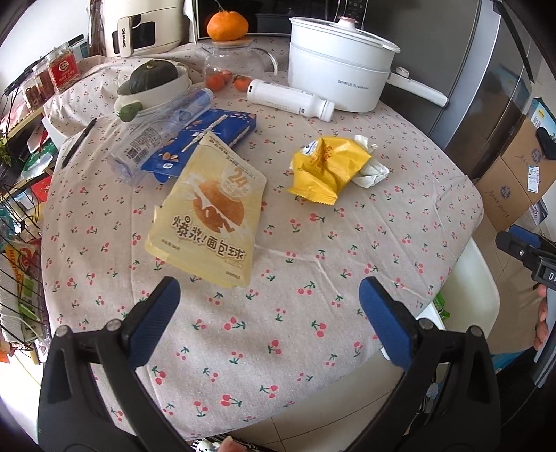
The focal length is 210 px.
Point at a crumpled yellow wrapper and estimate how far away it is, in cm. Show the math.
Location: (326, 166)
Endpoints: (301, 149), (346, 185)
Size in the image = √((346 − 301)² + (185 − 149)²) = 58 px
Actual size ≈ 6.8 cm
Depth = focal length × actual size ÷ size in the image = 210 × 6.8 ÷ 58 = 24.6 cm
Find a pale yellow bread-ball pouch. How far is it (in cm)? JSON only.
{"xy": [207, 212], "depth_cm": 18.1}
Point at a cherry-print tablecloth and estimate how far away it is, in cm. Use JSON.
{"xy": [312, 264], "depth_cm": 21.3}
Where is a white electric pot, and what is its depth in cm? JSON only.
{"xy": [337, 72], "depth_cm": 30.4}
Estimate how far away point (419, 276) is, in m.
0.207
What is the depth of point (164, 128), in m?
0.255
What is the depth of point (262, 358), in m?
0.155
